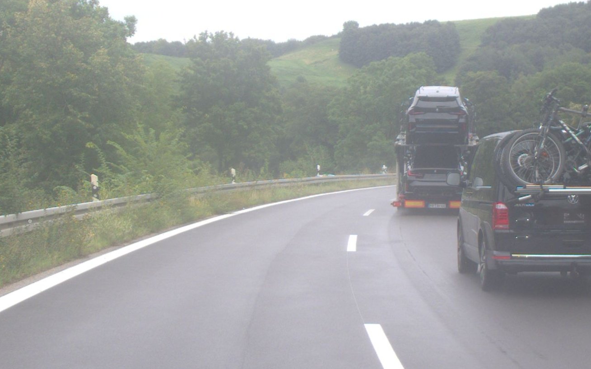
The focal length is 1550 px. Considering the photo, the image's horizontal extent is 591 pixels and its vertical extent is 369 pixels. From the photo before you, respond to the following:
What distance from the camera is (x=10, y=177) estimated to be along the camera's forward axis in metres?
22.2

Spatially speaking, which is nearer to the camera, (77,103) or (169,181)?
(169,181)

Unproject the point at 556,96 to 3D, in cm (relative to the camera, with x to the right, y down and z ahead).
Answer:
(277, -93, 1643)

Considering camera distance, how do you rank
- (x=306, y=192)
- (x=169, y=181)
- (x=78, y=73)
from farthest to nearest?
(x=306, y=192) → (x=78, y=73) → (x=169, y=181)

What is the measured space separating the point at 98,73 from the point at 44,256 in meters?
35.1

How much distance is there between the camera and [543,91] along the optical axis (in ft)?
53.7

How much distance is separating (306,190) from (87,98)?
12881 millimetres

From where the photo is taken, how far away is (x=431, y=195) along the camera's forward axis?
43.9 meters

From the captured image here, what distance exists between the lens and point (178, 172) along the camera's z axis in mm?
37484

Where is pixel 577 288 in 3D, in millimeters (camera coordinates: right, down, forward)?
(2977, 1086, 16410)

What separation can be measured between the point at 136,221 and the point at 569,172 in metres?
13.3

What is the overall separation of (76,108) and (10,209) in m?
33.4

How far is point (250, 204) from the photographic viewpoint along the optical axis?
46756 millimetres

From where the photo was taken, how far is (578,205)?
16.7 m

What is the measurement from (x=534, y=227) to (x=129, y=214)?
1203cm

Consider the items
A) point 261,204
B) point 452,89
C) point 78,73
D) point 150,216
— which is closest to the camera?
point 150,216

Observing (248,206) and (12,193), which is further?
(248,206)

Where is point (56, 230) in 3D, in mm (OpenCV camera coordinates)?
(-3476, 665, 22429)

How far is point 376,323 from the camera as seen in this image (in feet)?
46.2

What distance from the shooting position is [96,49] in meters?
55.1

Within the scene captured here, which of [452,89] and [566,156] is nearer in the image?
[566,156]

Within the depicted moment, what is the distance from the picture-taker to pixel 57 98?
5549cm

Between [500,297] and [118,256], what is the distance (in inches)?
308
